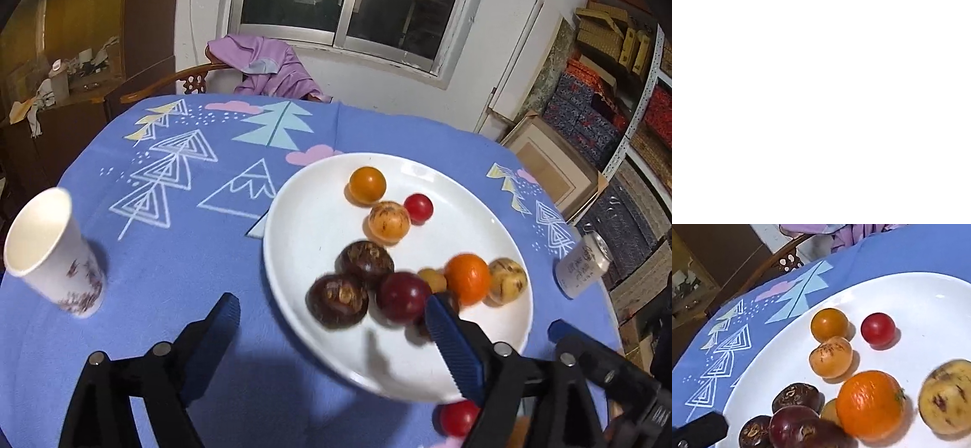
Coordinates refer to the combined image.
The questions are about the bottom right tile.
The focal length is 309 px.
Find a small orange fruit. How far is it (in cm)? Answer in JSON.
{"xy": [829, 324], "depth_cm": 29.5}
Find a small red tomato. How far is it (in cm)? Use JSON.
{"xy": [878, 329], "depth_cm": 26.1}
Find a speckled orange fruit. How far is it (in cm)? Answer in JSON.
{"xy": [830, 356], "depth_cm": 25.8}
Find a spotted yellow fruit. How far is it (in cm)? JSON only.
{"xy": [955, 396], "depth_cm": 15.2}
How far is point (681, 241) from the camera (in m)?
0.985
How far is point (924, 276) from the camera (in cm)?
26.5
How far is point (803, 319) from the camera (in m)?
0.339
